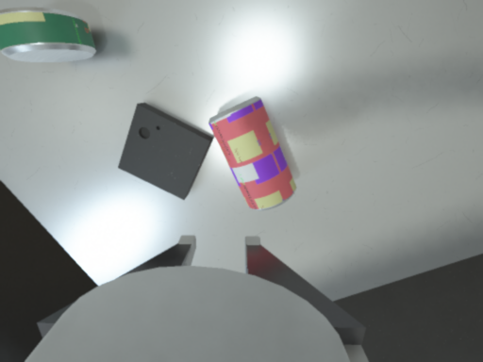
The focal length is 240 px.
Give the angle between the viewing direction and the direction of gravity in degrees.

22°

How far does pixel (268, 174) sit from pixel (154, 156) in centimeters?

15.7 centimeters

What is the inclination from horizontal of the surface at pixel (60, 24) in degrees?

60°

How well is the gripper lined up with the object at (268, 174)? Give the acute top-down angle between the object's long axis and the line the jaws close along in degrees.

65°

